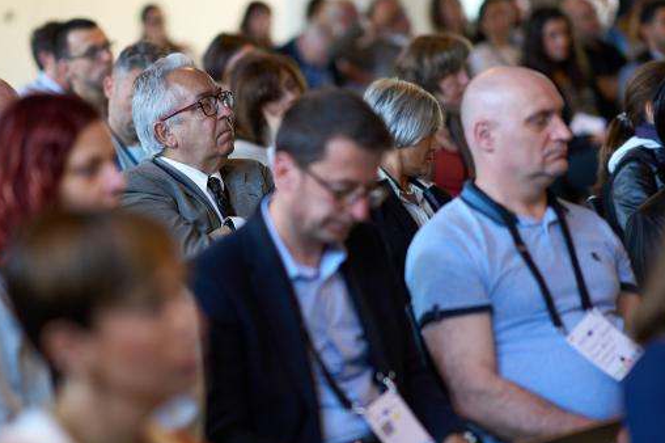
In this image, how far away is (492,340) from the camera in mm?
5144

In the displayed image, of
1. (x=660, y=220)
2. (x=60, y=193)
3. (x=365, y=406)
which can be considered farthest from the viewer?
(x=660, y=220)

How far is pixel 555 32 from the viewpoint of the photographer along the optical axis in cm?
1376

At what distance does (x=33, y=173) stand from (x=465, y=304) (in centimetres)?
142

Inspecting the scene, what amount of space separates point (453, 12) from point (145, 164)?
11961mm

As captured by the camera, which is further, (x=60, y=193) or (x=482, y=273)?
(x=482, y=273)

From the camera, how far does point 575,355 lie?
5169 millimetres

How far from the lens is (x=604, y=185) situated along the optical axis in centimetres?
770

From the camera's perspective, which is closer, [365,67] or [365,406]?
[365,406]

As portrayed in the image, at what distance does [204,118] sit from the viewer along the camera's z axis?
6.92 metres

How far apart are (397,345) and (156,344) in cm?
199

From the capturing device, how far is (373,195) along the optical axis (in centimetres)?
464

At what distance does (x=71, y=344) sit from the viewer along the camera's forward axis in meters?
2.89

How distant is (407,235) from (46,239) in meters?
3.66

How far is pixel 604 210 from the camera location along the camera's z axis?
24.5ft

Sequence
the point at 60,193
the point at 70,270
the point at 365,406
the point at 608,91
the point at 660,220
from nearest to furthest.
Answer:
the point at 70,270, the point at 60,193, the point at 365,406, the point at 660,220, the point at 608,91

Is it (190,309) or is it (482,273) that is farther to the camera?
(482,273)

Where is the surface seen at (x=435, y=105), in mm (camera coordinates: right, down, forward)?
(310, -350, 7292)

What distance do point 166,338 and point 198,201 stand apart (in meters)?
3.85

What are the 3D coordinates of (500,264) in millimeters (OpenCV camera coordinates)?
(362, 92, 5204)

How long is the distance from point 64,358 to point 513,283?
2376mm

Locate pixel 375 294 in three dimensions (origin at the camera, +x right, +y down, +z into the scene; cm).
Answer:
(8, 14, 480)

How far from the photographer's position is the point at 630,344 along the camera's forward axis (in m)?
5.21
